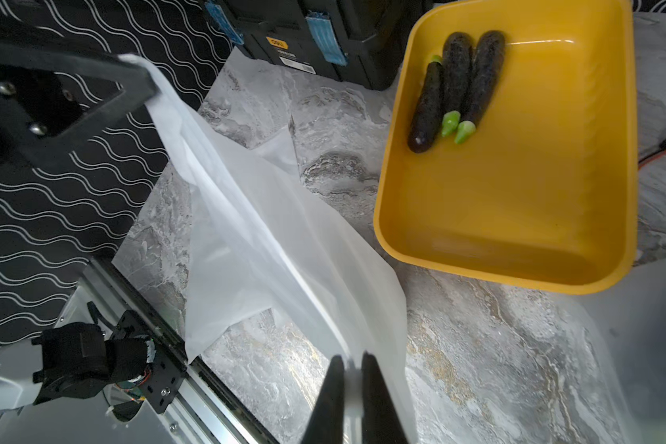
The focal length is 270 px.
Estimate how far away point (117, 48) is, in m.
0.54
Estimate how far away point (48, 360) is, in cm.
34.5
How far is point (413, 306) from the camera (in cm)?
35.5
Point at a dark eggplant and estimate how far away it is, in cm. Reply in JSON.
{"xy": [490, 48], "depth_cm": 36.5}
